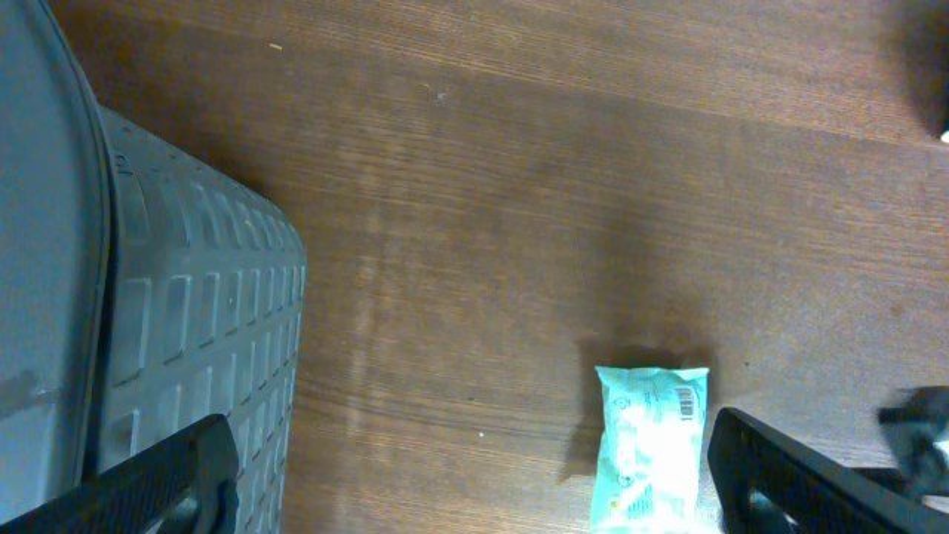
Q: How far ahead of your fingertips is the teal packet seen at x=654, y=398, counting only the way the gripper faces? Tell me briefly.
A: Roughly 19.1 cm ahead of the tips.
Q: Determine the left-right offset of the teal packet from the fingertips. Tell me briefly.
A: Looks like 12.4 cm to the right.
Q: How far left or right should I steer the arm to line up with the barcode? Tell me briefly.
A: 14.8 cm to the right, approximately.
Q: Along the approach vector, what's the offset from the TCP to the barcode? Tell me briefly.
A: That'd be 19.2 cm.
